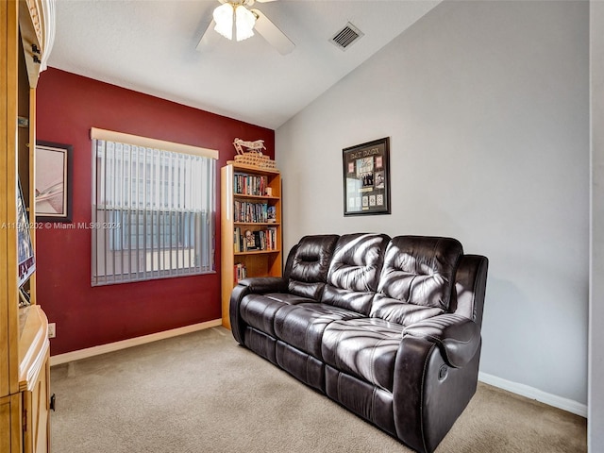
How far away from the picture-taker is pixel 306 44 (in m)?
2.70

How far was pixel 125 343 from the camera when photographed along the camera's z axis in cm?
289

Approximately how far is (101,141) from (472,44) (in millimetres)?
3247

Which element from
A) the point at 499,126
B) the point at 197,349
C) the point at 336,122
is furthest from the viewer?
the point at 336,122

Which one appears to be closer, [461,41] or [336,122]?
[461,41]

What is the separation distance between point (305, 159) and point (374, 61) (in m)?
1.28

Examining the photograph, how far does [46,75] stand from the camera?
2533 millimetres

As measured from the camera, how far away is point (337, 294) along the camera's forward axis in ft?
8.51

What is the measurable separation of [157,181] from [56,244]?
1.01m

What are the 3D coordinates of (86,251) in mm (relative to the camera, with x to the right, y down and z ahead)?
(-1933, 224, 2707)

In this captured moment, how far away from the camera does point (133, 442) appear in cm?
159

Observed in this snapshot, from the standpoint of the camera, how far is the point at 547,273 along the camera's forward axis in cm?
197

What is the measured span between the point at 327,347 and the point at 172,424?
987mm

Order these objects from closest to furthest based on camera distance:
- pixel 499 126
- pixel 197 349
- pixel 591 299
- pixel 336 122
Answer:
pixel 591 299
pixel 499 126
pixel 197 349
pixel 336 122

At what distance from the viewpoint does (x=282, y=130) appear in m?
4.06

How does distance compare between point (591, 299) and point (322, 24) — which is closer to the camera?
point (591, 299)

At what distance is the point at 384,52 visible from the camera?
2885mm

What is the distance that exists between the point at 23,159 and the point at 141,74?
1.93 m

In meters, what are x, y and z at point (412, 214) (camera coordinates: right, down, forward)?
(0.98, -0.10, 2.68)

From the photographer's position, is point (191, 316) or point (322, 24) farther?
point (191, 316)

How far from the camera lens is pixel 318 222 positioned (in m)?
3.51

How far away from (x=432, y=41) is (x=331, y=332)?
8.20 feet

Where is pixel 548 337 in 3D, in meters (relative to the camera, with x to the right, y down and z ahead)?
(1.61, 0.72, 1.97)
